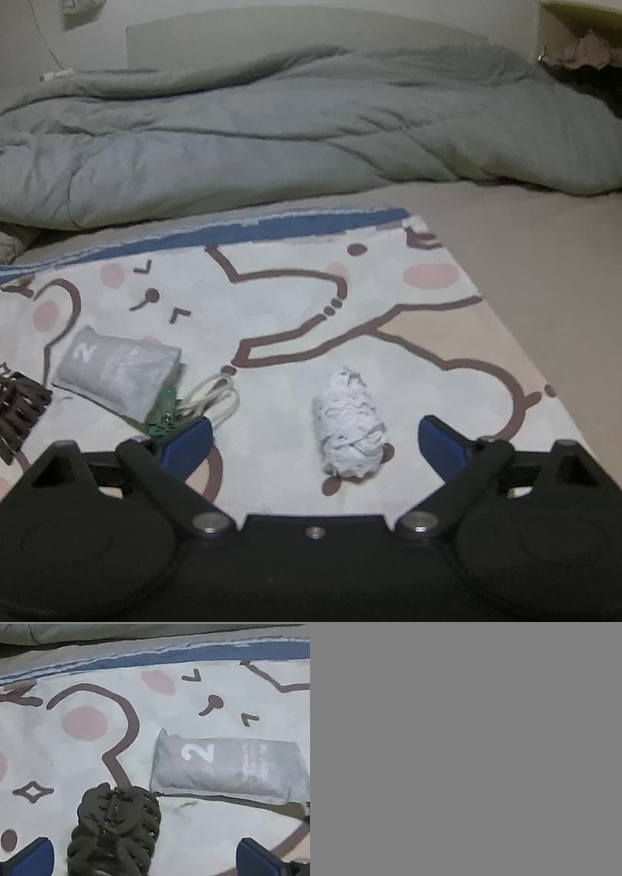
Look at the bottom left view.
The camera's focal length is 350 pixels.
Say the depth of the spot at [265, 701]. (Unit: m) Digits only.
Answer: 0.403
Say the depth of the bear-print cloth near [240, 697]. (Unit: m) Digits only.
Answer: 0.403
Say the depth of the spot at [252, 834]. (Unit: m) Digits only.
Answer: 0.269
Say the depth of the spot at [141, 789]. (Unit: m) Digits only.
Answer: 0.261
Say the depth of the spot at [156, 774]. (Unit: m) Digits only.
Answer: 0.308
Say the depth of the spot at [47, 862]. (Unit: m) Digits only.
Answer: 0.127
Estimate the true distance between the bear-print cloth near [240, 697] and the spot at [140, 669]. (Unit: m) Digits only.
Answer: 0.122
